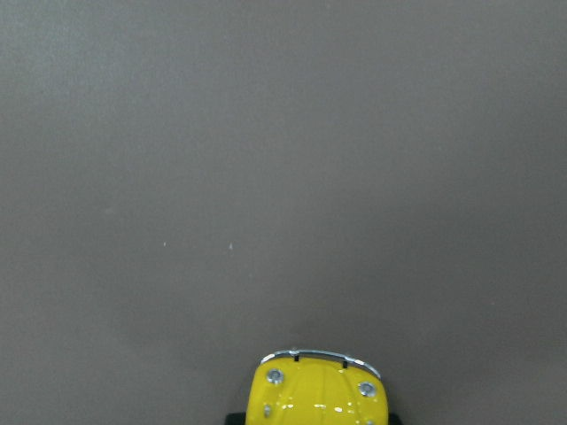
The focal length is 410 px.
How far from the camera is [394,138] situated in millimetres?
175

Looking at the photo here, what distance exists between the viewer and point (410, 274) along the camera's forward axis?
0.169 m

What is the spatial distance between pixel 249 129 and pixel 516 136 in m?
0.115

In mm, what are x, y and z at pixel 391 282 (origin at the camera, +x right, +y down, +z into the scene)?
(44, 28, 168)

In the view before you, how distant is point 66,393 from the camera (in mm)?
162

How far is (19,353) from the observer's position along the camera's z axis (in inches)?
6.42

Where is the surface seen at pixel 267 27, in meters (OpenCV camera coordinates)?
(-0.007, -0.082, 0.180)

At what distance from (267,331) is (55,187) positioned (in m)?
0.106

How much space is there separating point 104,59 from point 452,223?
0.538 feet

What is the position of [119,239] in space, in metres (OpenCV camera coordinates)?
(-0.067, 0.010, 0.169)

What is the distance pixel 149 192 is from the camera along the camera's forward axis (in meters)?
0.171

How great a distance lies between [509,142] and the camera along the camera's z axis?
17.6cm

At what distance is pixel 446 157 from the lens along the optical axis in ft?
0.573

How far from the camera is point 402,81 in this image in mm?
178

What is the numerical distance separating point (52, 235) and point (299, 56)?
0.421 ft

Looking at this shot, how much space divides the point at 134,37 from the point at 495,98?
159 millimetres

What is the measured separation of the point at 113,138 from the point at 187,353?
0.309 feet

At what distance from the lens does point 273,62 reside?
0.585 feet
